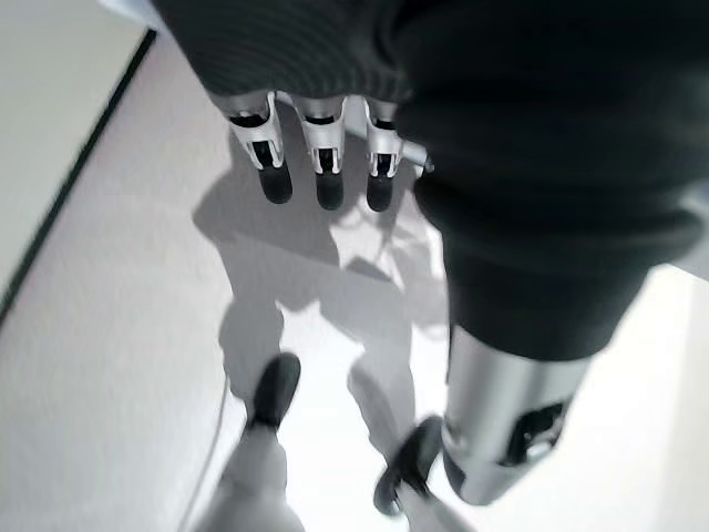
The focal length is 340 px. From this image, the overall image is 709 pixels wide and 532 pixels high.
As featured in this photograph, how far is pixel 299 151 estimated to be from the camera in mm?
707

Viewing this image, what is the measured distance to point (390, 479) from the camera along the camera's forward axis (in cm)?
67.3

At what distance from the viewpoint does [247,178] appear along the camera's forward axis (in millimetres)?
685

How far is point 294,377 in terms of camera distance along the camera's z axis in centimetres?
67.6

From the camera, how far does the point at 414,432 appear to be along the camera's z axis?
707 mm
